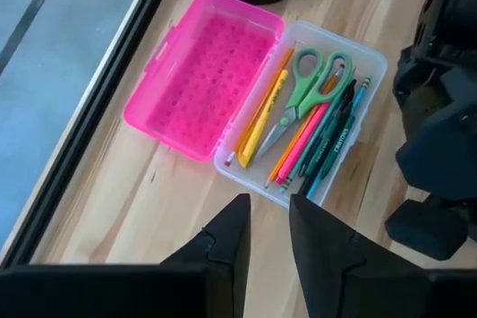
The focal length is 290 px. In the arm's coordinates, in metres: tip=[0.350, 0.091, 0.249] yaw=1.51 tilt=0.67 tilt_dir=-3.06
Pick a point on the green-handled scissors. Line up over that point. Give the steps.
Green-handled scissors: at (303, 87)
Spot straight below the gripper: (280, 238)
Offset right in the picture ≈ 0.037 m
Offset up in the picture ≈ 0.182 m
Picture right, in the arm's axes = (cos(yaw), sin(yaw)) = (cos(1.51), sin(1.51)) = (0.061, 0.998)
Picture up, in the arm's axes = (-sin(yaw), cos(yaw)) = (-0.998, 0.061)
Move = offset right · picture right + offset up · picture up = 0.037 · (0.061, 0.998) + 0.182 · (-0.998, 0.061) = (-0.179, 0.048) m
Target = tip + move = (0.350, 0.091) + (-0.179, 0.048) = (0.171, 0.139) m
Length of the move = √((-0.179)² + 0.048²) = 0.185 m
Already lined up (within 0.02 m)? 0.185 ≥ 0.02, so no
